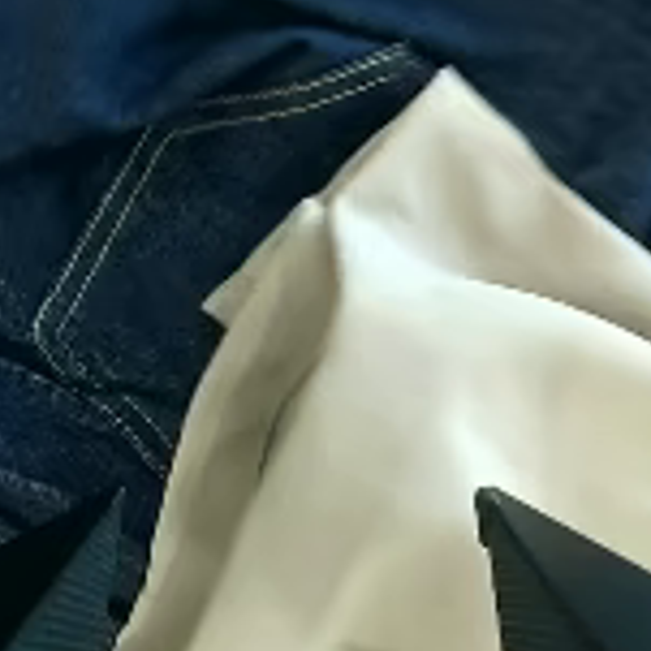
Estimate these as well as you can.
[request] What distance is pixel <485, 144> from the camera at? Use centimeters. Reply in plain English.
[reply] Measured from the camera, pixel <485, 144> is 28.0 cm away.
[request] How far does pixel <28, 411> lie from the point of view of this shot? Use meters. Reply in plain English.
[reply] The camera is separated from pixel <28, 411> by 0.258 m.
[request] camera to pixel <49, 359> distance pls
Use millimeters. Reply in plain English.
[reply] The camera is separated from pixel <49, 359> by 260 mm.
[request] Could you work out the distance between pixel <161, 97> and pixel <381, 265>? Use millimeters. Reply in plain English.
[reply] Taking depth into account, pixel <161, 97> and pixel <381, 265> are 70 mm apart.
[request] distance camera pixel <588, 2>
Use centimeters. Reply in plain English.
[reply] From the lens, pixel <588, 2> is about 28.2 cm away.
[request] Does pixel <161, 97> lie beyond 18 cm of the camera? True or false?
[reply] true
